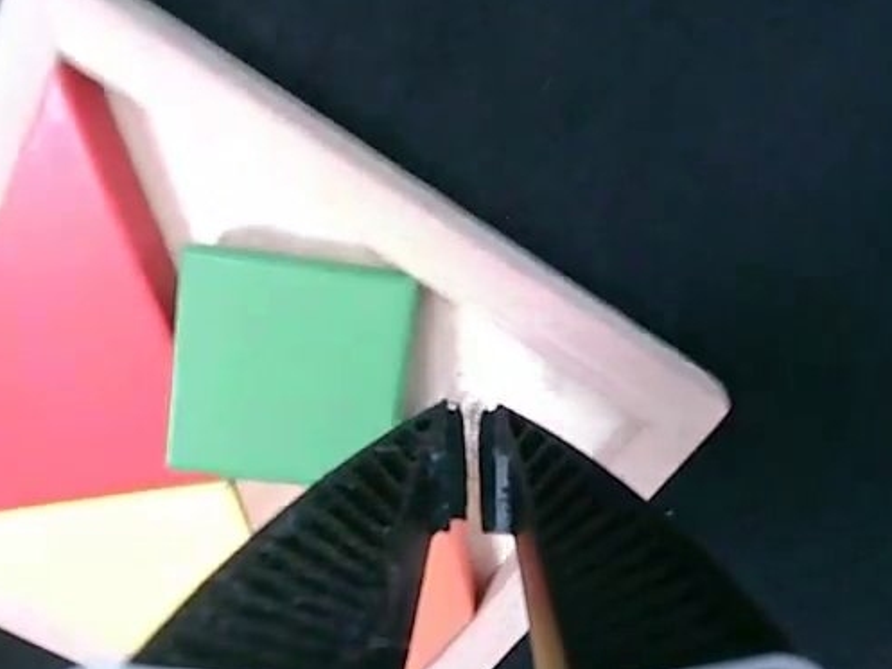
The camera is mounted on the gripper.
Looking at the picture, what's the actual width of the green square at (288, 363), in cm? about 3.7 centimeters
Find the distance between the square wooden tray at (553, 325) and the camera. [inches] about 5.2 inches
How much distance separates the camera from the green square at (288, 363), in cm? about 13.2 centimeters
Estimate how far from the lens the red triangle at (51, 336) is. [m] about 0.135 meters
